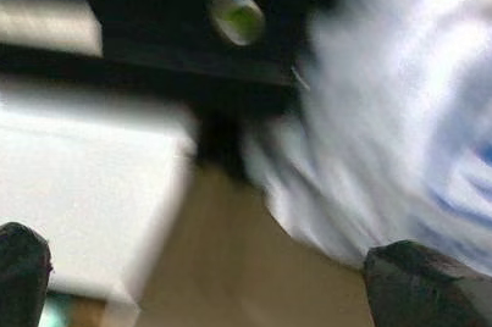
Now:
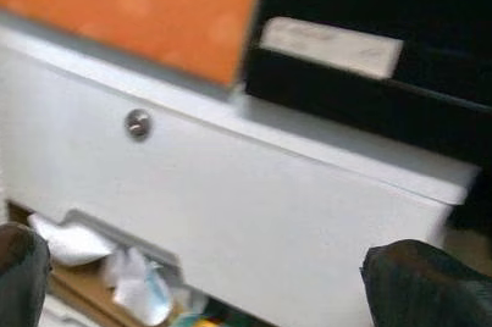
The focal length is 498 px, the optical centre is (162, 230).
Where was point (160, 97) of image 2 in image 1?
out of view
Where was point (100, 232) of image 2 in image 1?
out of view
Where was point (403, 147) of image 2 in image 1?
[134, 108]
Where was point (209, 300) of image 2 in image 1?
hidden
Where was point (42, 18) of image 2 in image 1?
out of view
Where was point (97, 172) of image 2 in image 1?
out of view
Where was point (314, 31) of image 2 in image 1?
[21, 12]
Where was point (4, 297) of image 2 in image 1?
on the gripper
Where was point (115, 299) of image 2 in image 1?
out of view
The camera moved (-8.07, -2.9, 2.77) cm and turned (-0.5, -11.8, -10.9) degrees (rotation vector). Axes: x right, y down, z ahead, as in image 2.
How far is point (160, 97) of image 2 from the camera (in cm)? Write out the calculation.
In image 1: out of view, so can't triangulate
Estimated depth ≈ 35.9 cm
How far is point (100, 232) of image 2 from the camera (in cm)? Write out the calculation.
In image 1: out of view, so can't triangulate
Estimated depth ≈ 45.9 cm
